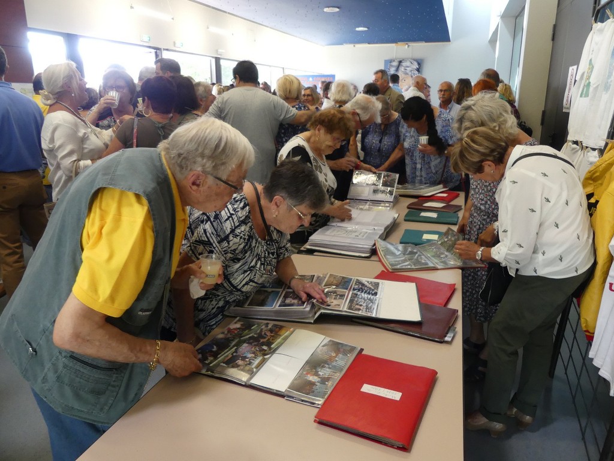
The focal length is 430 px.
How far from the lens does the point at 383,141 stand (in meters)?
3.50

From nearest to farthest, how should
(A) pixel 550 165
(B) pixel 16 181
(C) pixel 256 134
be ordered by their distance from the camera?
(A) pixel 550 165 → (B) pixel 16 181 → (C) pixel 256 134

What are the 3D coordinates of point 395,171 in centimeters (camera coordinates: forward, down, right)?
(362, -49, 75)

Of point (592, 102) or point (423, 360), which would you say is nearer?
point (423, 360)

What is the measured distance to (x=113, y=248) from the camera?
876mm

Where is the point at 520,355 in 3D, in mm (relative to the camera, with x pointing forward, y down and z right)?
(2547, 745, 1270)

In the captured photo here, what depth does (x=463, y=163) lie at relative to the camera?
1.72 m

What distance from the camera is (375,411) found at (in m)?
1.00

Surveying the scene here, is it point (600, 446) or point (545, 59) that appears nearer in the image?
point (600, 446)

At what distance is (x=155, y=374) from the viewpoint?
8.07 feet

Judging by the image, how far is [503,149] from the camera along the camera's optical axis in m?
1.69

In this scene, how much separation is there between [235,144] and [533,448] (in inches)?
73.5

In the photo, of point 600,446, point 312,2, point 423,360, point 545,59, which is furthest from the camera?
point 312,2

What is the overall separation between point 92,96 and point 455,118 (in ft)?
11.6

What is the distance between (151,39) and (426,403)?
7.67 m

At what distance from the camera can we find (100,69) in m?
6.48

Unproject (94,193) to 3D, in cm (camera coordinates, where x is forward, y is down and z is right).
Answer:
(91, -8, -45)

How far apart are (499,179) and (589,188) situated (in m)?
0.35

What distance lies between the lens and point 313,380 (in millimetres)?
1112

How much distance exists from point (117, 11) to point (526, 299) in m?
7.02

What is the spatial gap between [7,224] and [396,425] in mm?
2877

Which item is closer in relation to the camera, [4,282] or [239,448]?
[239,448]

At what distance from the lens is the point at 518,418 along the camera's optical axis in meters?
2.01
